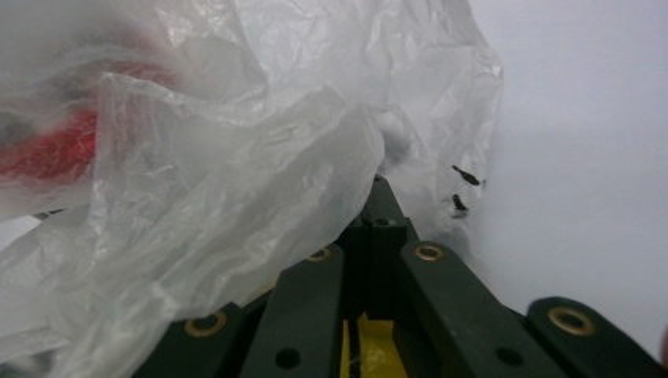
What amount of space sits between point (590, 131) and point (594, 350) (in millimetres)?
106

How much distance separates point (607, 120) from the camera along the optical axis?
128 mm

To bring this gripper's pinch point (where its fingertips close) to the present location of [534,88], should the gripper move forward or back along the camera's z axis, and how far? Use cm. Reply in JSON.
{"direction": "forward", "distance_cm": 3.3}

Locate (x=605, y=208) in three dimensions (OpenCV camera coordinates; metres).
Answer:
(0.090, 0.007, 0.112)

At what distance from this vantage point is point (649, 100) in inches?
5.04

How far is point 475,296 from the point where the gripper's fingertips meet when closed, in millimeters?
56

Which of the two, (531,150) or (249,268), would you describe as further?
(531,150)

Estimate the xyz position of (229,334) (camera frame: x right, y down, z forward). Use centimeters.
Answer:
(-1.7, 2.4, 5.5)

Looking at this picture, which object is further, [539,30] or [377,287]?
[539,30]

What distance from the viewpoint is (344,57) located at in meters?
0.164

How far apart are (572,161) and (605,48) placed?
6.4cm

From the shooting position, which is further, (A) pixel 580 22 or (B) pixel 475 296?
(A) pixel 580 22

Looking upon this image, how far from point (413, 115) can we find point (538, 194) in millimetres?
57

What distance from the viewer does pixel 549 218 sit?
0.118 m

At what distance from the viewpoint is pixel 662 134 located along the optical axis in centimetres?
12.0

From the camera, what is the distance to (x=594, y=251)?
0.107m

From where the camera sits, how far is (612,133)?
0.125 m

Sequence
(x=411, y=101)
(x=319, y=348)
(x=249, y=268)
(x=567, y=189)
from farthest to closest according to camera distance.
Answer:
(x=411, y=101) → (x=567, y=189) → (x=249, y=268) → (x=319, y=348)

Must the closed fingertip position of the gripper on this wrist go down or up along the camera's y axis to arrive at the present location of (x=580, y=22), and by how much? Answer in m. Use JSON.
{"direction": "up", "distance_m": 0.084}

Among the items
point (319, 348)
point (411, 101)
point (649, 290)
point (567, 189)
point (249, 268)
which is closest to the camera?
point (319, 348)

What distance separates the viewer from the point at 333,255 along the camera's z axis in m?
0.075

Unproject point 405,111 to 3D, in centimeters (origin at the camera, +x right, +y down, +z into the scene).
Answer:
(3.2, -3.4, 14.9)

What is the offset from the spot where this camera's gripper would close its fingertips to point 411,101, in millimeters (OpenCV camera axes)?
(26, -45, 39)

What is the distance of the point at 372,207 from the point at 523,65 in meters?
0.116

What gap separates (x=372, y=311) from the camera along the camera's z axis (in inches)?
3.23

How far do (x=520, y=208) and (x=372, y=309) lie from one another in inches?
2.99

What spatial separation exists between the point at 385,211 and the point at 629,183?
9.1 cm
